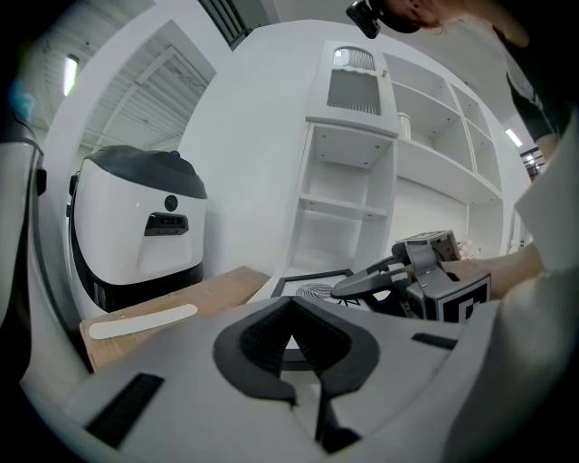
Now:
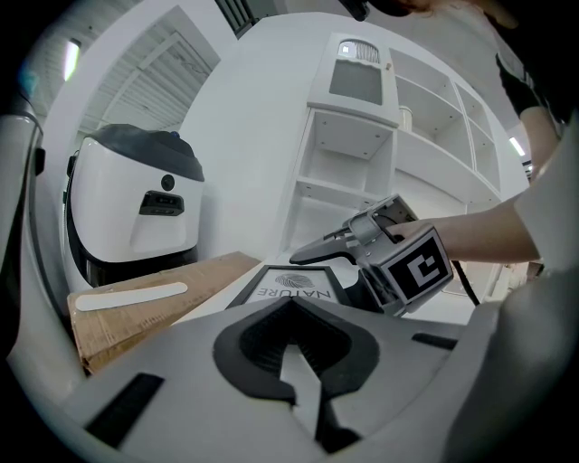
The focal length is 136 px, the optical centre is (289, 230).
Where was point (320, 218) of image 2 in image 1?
[324, 230]
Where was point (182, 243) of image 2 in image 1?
[188, 261]
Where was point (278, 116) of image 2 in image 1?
[276, 129]
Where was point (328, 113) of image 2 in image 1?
[328, 127]
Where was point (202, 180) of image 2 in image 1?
[204, 197]
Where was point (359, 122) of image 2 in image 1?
[359, 134]
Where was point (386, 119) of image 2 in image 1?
[386, 130]
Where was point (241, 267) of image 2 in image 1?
[248, 283]
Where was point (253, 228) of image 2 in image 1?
[258, 242]
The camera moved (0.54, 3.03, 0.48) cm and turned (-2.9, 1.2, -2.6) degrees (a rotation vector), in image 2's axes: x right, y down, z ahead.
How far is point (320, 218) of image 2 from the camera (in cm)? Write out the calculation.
Match in image 1: (324, 230)
Lens distortion: small
With the camera's turn undone = (324, 230) rotated by (2.9, -1.2, 2.6) degrees = (321, 225)
Parallax in y = 225 - 218 = 7 px, too small to triangulate
Estimated depth ~ 60.1 cm
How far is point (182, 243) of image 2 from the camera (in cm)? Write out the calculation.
Match in image 1: (188, 261)
Lens distortion: too large to triangulate
Estimated depth ~ 45.5 cm
